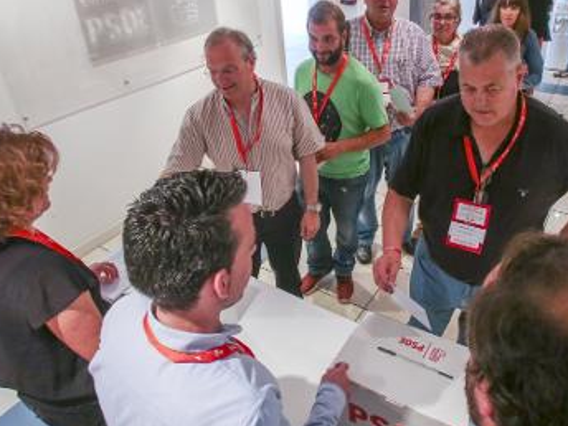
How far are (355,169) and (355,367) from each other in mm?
1354

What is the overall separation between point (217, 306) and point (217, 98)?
1269 millimetres

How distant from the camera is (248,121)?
6.84 ft

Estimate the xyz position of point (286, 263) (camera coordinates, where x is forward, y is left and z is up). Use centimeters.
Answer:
(248, -3, -26)

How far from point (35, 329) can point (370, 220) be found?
224 centimetres

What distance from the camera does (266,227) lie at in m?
2.29

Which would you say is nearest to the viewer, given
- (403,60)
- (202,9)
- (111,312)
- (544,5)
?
(111,312)

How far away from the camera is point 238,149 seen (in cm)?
212

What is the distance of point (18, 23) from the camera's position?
124 inches

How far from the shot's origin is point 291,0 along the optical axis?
8.47 metres

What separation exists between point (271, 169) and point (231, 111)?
1.04ft

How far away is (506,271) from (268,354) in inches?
41.9

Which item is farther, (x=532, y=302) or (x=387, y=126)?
(x=387, y=126)

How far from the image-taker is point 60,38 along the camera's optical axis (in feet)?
11.1

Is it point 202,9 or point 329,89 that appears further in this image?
point 202,9

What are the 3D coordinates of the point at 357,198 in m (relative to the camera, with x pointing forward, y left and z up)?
(2.66, -0.45, 0.09)

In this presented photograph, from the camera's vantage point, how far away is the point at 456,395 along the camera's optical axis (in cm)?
127

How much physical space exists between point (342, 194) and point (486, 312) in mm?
2002

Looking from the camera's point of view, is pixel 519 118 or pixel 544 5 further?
pixel 544 5

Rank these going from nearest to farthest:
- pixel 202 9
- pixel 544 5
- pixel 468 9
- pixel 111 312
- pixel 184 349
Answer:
1. pixel 184 349
2. pixel 111 312
3. pixel 202 9
4. pixel 544 5
5. pixel 468 9

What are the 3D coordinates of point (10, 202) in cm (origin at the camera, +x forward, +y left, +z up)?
(134, 71, 4)

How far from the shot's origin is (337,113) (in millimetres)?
2386

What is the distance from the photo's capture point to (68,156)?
11.8 feet
